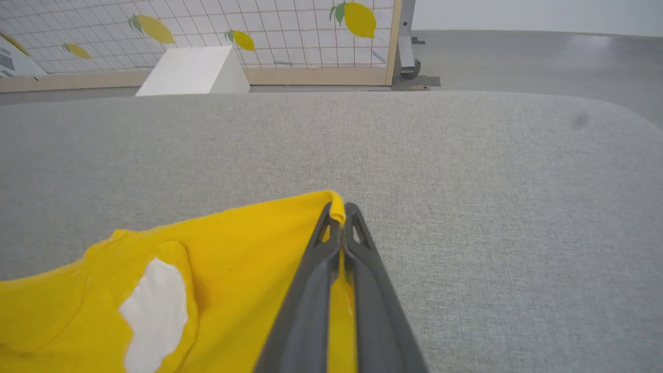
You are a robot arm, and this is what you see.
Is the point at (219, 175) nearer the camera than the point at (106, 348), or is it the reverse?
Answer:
Out of the point at (219, 175) and the point at (106, 348), closest to the camera is the point at (106, 348).
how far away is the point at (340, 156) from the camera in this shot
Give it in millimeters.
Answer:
From where the picture was taken, the point at (340, 156) is about 235 mm away.
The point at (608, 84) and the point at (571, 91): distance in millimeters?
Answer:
The direct distance between the point at (608, 84) and the point at (571, 91) works out to 136 mm.
